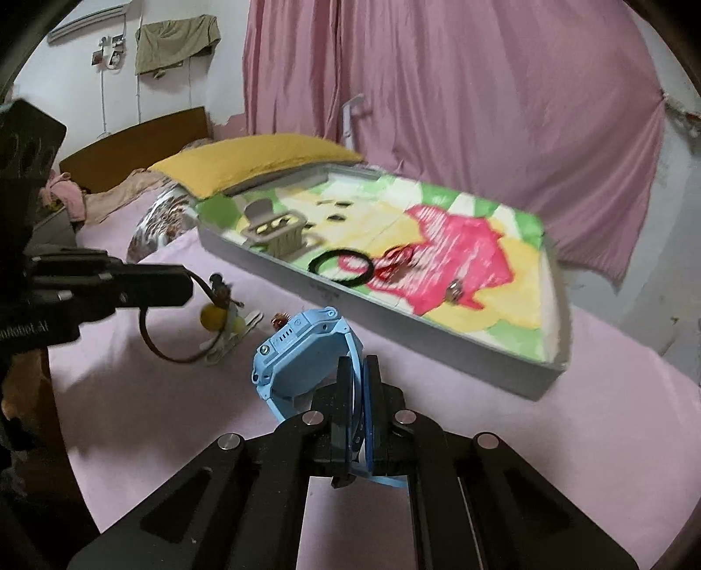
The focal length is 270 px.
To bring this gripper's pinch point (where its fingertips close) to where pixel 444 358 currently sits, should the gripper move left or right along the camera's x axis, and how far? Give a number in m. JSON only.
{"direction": "right", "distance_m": 0.057}

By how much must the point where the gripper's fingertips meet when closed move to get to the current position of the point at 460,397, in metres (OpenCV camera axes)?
(0.066, 0.027, 0.021)

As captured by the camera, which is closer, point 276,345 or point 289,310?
point 276,345

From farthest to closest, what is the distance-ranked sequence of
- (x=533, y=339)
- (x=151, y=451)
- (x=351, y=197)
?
1. (x=351, y=197)
2. (x=533, y=339)
3. (x=151, y=451)

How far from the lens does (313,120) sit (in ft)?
4.415

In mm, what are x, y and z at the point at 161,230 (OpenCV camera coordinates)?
(-437, -150, 492)

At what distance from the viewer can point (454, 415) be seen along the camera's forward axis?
0.141 metres

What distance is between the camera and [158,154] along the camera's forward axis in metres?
1.621

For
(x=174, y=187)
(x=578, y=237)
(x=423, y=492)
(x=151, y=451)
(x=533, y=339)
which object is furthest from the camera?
(x=578, y=237)

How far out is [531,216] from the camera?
0.282 m

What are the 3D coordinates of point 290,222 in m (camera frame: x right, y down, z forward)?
(-0.061, -0.072, 0.251)

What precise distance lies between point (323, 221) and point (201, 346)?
0.199 m

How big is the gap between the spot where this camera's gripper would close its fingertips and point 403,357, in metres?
0.054

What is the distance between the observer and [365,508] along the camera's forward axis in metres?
0.101

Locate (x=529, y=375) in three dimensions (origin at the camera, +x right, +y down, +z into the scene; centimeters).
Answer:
(10.5, 4.7, 13.0)

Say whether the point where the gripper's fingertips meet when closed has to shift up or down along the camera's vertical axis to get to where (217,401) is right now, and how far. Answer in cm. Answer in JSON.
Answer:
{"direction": "down", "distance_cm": 2.7}

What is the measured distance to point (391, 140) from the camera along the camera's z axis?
1.214 meters

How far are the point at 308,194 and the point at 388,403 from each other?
347mm

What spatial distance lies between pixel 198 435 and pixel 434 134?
53.49 inches

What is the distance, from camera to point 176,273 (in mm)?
116

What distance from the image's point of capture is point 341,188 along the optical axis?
0.386m

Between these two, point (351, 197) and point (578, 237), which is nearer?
point (351, 197)

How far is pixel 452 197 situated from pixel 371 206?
111 mm

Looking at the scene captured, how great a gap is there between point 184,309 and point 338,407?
0.175 m

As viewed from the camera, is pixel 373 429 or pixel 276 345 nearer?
pixel 373 429

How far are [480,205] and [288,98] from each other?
163.7 cm

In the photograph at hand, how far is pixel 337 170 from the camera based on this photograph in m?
0.400
